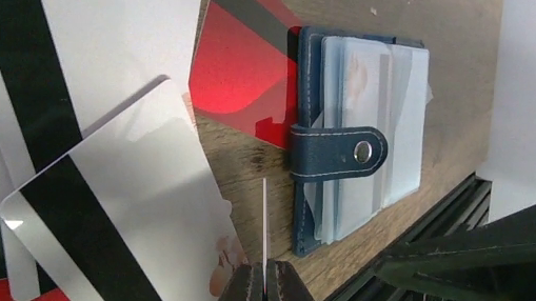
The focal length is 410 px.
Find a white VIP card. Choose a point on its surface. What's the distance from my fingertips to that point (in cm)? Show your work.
Where the fingertips would meet: at (264, 286), depth ~ 9.5 cm
White VIP card: at (125, 222), depth ~ 11.0 cm
Ahead = object depth - fingertip depth = 11.0 - 9.5 = 1.5 cm
Right of the fingertips ~ -3.7 cm
Down from the fingertips ~ -1.2 cm
Distance = sqrt(ahead**2 + right**2 + down**2) = sqrt(1.5**2 + (-3.7)**2 + (-1.2)**2) = 4.2 cm
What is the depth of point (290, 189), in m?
0.181
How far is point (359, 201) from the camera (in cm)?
20.7
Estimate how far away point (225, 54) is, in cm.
13.9
